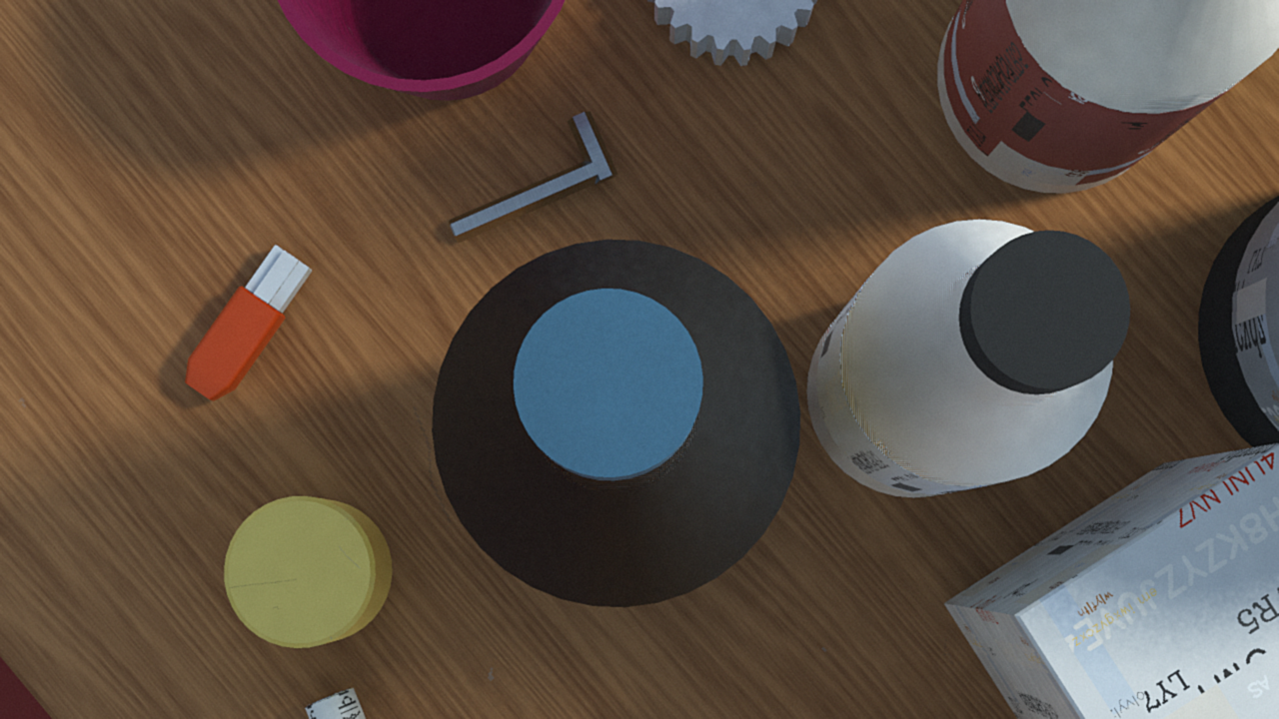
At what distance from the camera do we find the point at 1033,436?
0.520 m

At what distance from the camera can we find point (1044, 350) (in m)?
0.451

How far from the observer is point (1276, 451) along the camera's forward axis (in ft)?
1.803

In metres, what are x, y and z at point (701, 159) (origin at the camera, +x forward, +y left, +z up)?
(0.687, -0.018, 0.057)

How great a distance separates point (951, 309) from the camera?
0.482m

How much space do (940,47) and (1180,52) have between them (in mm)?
167

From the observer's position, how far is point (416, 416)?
68.1 cm

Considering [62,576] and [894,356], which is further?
[62,576]

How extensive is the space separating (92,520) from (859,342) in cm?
25.2

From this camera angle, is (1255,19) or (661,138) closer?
(1255,19)

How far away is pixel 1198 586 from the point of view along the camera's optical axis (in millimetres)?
547

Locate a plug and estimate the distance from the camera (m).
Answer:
(245, 326), 0.672 m

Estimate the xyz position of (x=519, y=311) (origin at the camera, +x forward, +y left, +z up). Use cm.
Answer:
(47.3, 2.4, 1.0)

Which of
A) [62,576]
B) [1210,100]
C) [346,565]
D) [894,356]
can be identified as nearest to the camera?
[894,356]

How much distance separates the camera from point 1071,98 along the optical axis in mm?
567

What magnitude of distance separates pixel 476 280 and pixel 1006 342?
261mm

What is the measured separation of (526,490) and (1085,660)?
157 mm

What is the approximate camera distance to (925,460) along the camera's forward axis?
0.538 meters

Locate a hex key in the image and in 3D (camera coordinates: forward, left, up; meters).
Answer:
(545, 188), at (0.680, 0.027, 0.048)
